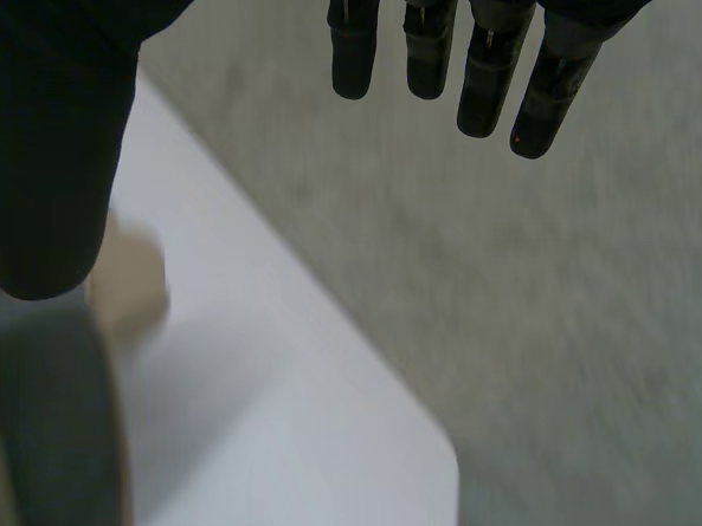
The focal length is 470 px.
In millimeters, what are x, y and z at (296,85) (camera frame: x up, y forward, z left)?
(242, 632, 74)

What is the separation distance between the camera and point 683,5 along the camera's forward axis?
0.51m

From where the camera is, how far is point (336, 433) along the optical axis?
20.59 inches

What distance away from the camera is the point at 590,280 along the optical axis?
1.967ft

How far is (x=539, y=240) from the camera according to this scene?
1.980ft

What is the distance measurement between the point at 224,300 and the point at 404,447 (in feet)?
0.97

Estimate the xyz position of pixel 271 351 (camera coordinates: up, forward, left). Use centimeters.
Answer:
(-10.1, 52.8, 9.0)

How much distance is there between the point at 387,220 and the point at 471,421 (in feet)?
1.04

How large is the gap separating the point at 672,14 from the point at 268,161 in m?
0.51

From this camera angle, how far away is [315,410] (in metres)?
0.52

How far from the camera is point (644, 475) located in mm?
638

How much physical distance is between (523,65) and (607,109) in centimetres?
11.0

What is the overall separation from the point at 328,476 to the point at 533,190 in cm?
41.5

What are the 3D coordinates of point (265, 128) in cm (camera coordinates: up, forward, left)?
(19.1, 65.6, 12.1)

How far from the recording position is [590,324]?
0.61 m

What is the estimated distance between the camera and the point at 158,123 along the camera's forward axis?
0.62 meters

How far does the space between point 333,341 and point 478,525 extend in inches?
14.90

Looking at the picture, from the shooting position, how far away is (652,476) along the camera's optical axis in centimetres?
63.6
